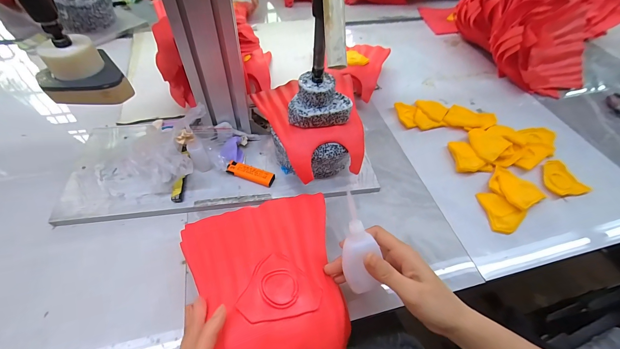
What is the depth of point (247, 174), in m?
0.437
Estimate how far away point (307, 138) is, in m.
0.424
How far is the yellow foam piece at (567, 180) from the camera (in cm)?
48.5
